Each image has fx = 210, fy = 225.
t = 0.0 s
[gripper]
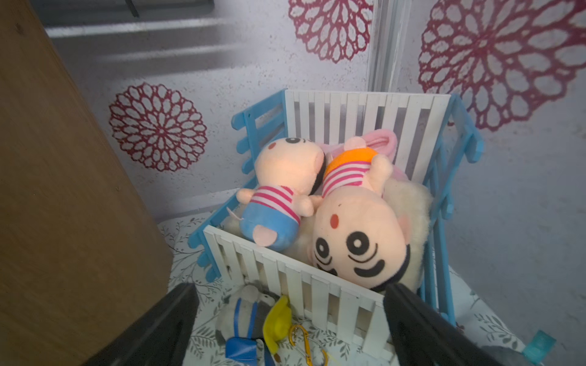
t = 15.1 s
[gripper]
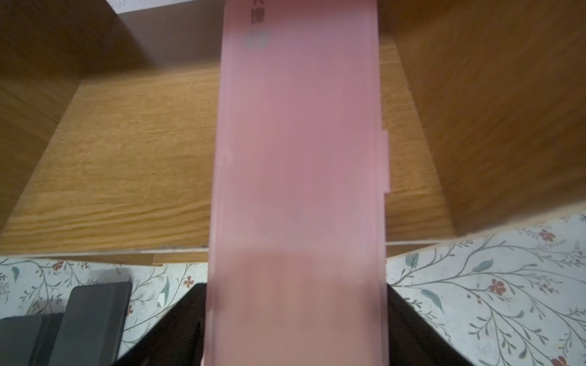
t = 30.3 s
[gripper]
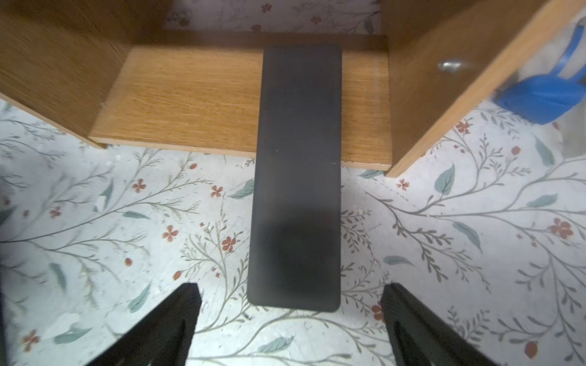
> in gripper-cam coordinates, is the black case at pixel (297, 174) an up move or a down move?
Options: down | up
up
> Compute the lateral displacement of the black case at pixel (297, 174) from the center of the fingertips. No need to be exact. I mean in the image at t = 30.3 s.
5 millimetres to the right.
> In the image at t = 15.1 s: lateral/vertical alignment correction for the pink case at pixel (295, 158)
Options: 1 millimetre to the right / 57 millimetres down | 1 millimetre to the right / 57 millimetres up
1 millimetre to the right / 57 millimetres up
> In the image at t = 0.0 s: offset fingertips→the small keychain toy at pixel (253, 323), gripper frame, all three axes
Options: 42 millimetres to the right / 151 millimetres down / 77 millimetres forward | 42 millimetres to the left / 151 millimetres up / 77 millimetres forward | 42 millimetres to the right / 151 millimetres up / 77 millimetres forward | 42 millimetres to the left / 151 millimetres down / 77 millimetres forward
42 millimetres to the left / 151 millimetres down / 77 millimetres forward
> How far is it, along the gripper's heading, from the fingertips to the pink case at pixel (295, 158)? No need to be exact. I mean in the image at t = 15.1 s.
20 millimetres.
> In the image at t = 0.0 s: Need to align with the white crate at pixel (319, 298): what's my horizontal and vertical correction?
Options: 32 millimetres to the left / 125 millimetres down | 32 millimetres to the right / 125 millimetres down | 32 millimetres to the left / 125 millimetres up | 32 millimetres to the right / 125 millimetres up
32 millimetres to the right / 125 millimetres down
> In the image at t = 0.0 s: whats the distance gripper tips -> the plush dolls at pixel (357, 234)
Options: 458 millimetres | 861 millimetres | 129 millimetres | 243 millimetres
129 millimetres
